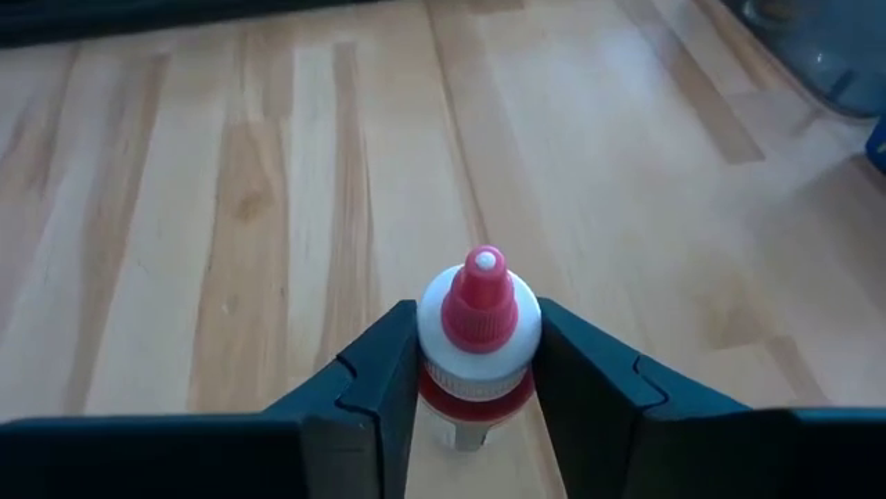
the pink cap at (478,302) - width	1.4 cm
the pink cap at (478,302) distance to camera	8.4 cm
